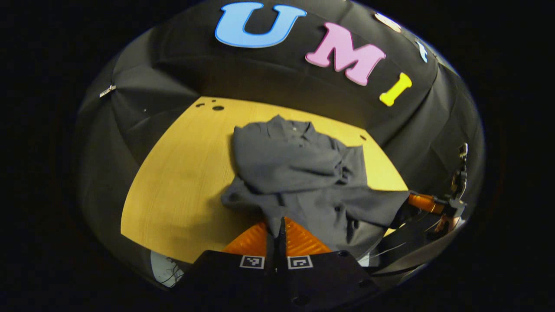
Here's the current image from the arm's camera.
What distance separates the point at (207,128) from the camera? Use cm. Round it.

44 centimeters

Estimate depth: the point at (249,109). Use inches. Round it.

23 inches

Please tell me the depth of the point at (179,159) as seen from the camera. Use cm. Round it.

31 centimeters

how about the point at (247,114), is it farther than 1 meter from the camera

nope

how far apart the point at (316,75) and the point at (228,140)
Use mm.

490 millimeters

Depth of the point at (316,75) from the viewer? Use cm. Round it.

49 centimeters

